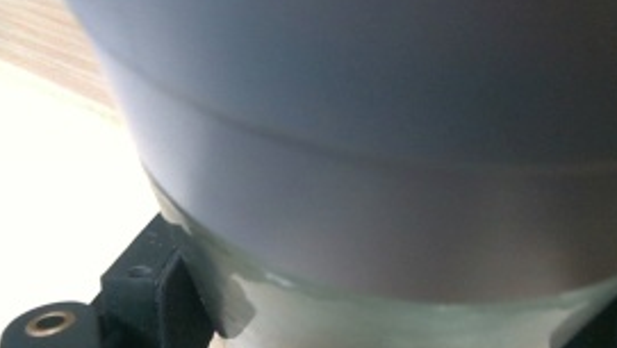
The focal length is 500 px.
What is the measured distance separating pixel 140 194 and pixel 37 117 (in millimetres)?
56

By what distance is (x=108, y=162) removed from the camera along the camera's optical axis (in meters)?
0.166

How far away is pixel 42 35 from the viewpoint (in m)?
0.210

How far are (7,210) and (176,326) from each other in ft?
0.362

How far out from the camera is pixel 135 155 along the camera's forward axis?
0.548ft

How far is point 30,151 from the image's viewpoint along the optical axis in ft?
0.562

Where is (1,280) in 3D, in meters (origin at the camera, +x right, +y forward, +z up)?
(-0.088, 0.144, -0.031)

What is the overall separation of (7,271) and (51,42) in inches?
4.12

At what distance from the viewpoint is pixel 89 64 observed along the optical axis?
0.644ft

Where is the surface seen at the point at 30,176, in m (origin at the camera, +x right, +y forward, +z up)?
(-0.091, 0.165, -0.001)

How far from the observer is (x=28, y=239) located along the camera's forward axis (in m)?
0.151

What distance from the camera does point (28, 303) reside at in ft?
0.456

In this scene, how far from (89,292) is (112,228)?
2.0 centimetres

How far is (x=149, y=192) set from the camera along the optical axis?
15.9 centimetres

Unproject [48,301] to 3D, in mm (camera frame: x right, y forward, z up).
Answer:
(-72, 139, -36)

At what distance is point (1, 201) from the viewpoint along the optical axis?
160 mm
